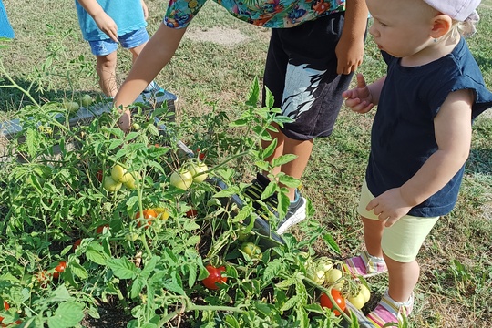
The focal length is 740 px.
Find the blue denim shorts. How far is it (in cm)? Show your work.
Location: (122, 39)
Edge pixels: (90, 49), (148, 35)
Size in the image = sqrt((148 - 90)^2 + (49 - 35)^2) = 60 px
Physical size: about 20.1 cm
Depth = focal length * physical size / size in the image = 740 * 20.1 / 60 = 247.9 cm
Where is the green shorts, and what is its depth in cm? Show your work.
Location: (400, 231)
Edge pixels: (360, 199), (419, 248)
Size in the image = sqrt((419 - 360)^2 + (248 - 199)^2) = 77 px
Physical size: about 17.4 cm
Depth = focal length * physical size / size in the image = 740 * 17.4 / 77 = 167.2 cm
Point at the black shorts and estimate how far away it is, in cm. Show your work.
Location: (307, 76)
Edge pixels: (306, 139), (307, 22)
Size in the image = sqrt((307 - 306)^2 + (139 - 22)^2) = 117 px
Physical size: about 30.0 cm
Depth = focal length * physical size / size in the image = 740 * 30.0 / 117 = 189.7 cm
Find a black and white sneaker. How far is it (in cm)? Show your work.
Location: (293, 213)
Edge pixels: (281, 233), (303, 198)
Size in the image = sqrt((303 - 281)^2 + (233 - 198)^2) = 41 px
Physical size: about 11.8 cm
Depth = focal length * physical size / size in the image = 740 * 11.8 / 41 = 213.0 cm
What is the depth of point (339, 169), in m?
2.344
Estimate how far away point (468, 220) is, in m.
2.102
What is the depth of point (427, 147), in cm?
156.5
